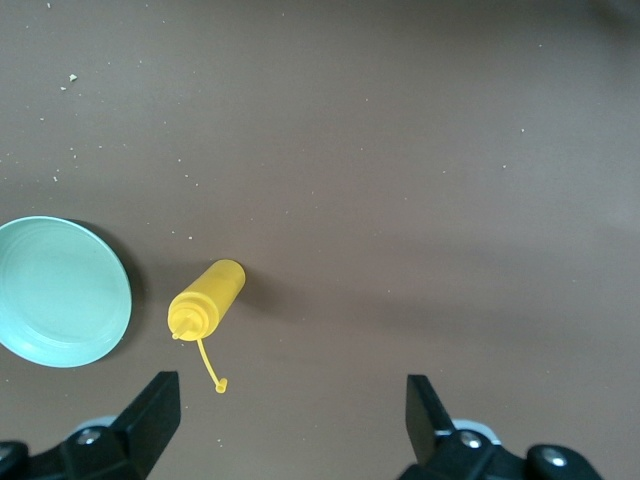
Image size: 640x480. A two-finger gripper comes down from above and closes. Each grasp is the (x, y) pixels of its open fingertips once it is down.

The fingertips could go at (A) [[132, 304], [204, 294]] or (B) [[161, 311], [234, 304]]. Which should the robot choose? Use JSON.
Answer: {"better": "B", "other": "finger_hits_object"}

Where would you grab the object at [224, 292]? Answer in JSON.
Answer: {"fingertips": [[170, 286], [226, 332]]}

